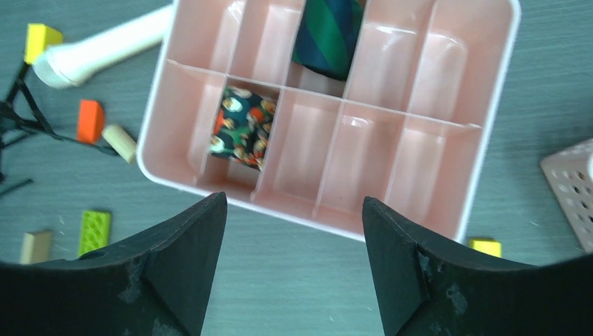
Check which is nearer my gripper tips — the wooden block near (38,239) or the pink divided tray near (380,136).
The pink divided tray.

